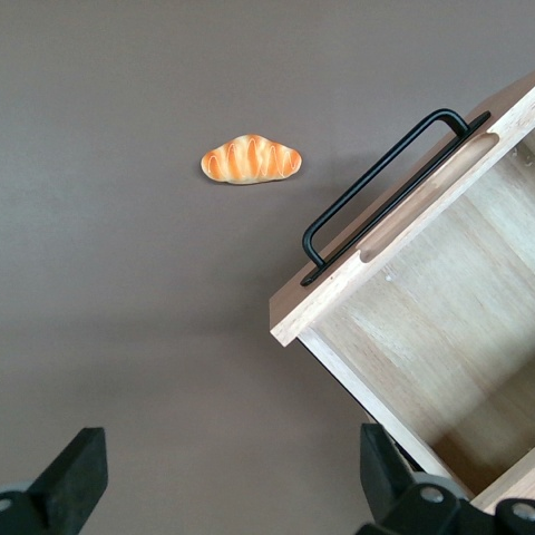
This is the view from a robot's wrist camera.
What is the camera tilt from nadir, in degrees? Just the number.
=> 4
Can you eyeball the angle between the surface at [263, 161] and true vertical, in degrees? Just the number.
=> 85
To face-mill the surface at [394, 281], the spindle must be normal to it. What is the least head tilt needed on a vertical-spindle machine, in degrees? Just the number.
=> 1
